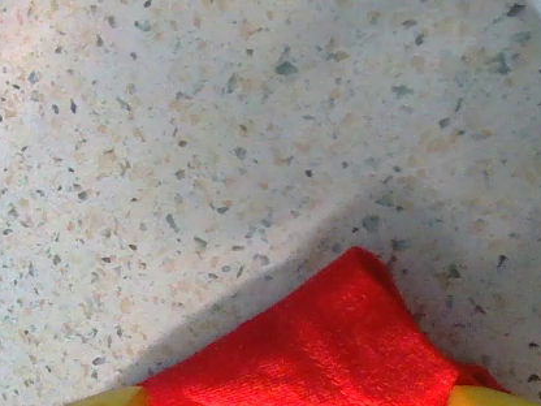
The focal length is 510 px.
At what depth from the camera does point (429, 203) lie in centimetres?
9.5

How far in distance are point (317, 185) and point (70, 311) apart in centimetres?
8.3

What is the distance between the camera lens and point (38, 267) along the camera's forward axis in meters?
0.144

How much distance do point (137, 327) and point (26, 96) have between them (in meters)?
0.065

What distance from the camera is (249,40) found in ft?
0.342

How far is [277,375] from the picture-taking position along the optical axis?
4.15 inches

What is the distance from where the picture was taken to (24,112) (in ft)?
0.440

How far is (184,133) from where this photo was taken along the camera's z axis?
0.115 metres

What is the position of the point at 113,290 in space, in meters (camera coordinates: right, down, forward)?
(-0.041, 0.023, 0.134)

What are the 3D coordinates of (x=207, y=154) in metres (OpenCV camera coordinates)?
(-0.014, -0.011, 0.114)

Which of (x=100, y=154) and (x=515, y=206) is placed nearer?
(x=515, y=206)

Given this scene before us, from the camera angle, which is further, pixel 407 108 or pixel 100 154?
pixel 100 154

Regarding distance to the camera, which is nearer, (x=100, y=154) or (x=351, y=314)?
(x=351, y=314)

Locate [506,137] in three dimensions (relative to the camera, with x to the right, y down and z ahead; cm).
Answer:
(4.1, -1.1, 8.7)

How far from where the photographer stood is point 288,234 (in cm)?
10.9

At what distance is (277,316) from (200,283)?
0.023 meters

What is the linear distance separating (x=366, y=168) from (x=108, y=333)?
0.085m

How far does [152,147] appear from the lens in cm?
11.9

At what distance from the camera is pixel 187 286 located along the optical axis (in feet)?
0.404

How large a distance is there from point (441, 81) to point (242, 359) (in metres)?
0.069

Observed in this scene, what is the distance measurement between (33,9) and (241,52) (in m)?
0.057
